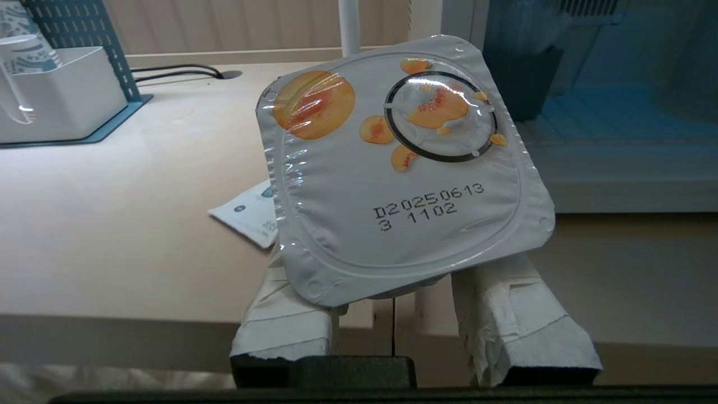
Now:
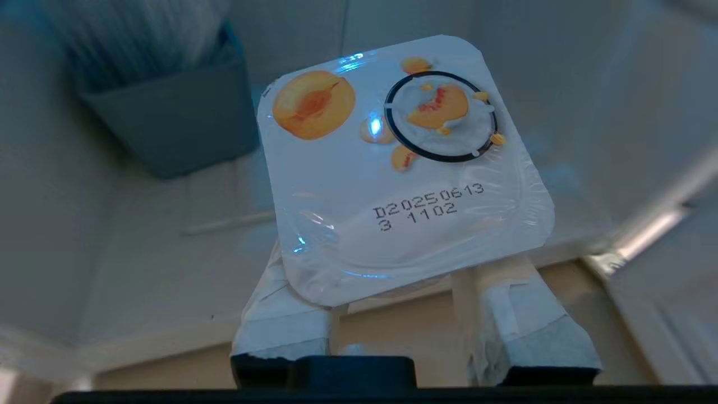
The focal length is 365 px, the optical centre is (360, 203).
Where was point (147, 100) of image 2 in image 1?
[509, 63]
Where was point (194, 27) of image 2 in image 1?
[547, 27]
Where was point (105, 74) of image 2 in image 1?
[487, 48]
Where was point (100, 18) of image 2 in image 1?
[502, 18]
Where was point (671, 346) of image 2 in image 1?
out of view
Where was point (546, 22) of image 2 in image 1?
out of view
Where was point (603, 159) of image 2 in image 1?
out of view
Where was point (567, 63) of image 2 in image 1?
out of view
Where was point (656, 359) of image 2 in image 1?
out of view
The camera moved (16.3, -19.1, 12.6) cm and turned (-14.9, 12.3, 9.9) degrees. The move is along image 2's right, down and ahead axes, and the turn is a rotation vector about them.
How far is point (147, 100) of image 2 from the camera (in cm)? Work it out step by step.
Same point in image 1: (509, 63)
Lens distortion: small
Without the rotation = (509, 63) rotated by (14.9, -12.3, -9.9) degrees = (403, -68)
Disparity in x = 403 − 147 = 256 px
Pixels from centre = 403 − 360 = 43 px
Depth = (focal length × move right − pixels from centre × move ahead) / disparity = (365 × 16.3 − 43 × 12.6) / 256 = (5949.5 − 541.8) / 256 = 5407.7 / 256 = 21.1 cm
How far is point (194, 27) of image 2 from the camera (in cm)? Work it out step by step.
Same point in image 1: (547, 27)
Lens distortion: small
Without the rotation = (547, 27) rotated by (14.9, -12.3, -9.9) degrees = (438, -116)
Disparity in x = 438 − 194 = 244 px
Pixels from centre = 438 − 360 = 78 px
Depth = (focal length × move right − pixels from centre × move ahead) / disparity = (365 × 16.3 − 78 × 12.6) / 244 = (5949.5 − 982.8) / 244 = 4966.7 / 244 = 20.4 cm
